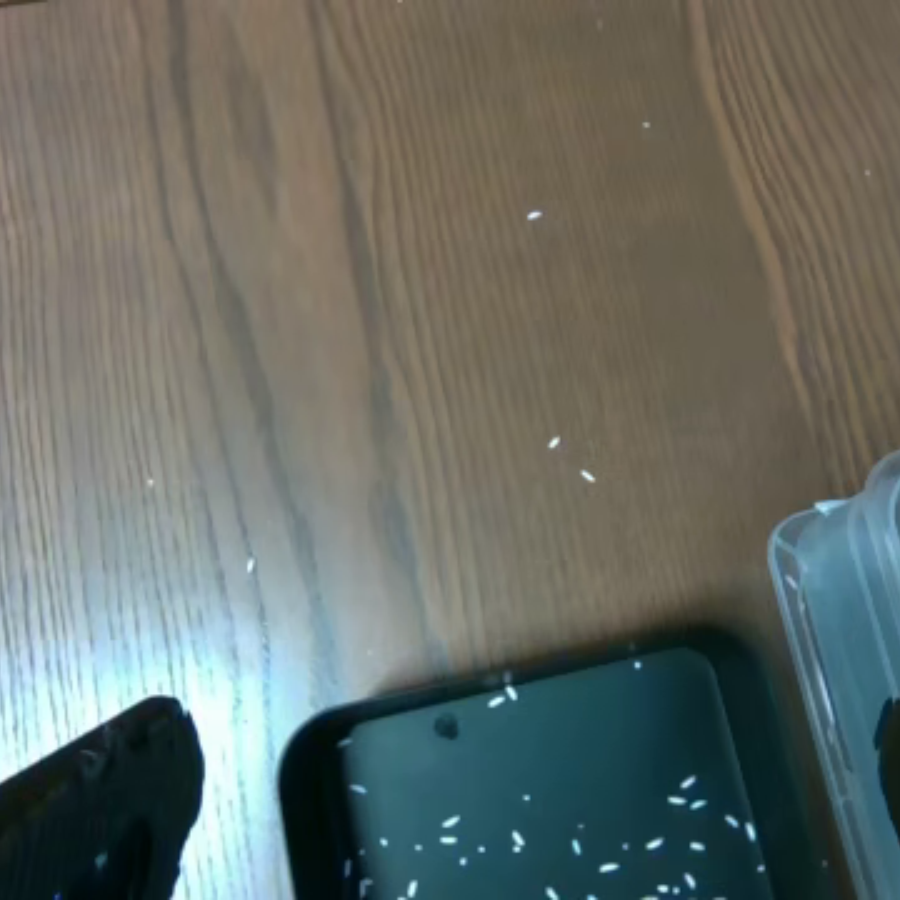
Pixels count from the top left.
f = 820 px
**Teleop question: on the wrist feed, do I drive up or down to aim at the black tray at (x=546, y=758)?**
down

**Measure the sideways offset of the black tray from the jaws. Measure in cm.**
right by 0.5 cm

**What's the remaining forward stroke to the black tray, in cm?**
around 17.2 cm

